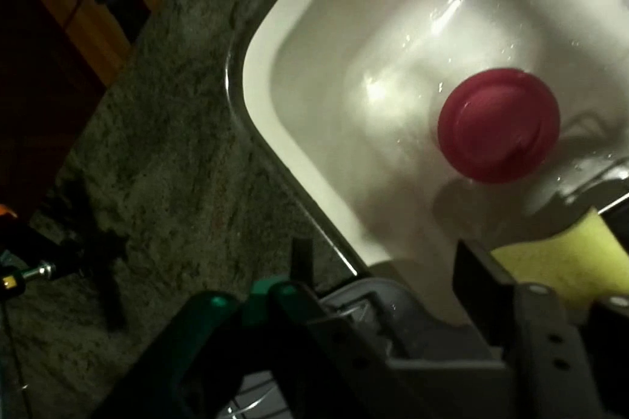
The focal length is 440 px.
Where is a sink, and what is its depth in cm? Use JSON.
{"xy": [310, 100], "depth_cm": 47.9}
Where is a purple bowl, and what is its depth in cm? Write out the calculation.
Position in the image: (498, 124)
Edge pixels: (459, 85), (539, 165)
Size in the image = sqrt((539 - 459)^2 + (165 - 85)^2) = 113 px
Physical size: about 12.5 cm
Distance from the camera = focal length * physical size / size in the image = 440 * 12.5 / 113 = 48.7 cm
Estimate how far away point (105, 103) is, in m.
0.484
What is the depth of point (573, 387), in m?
0.079
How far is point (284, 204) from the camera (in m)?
0.410
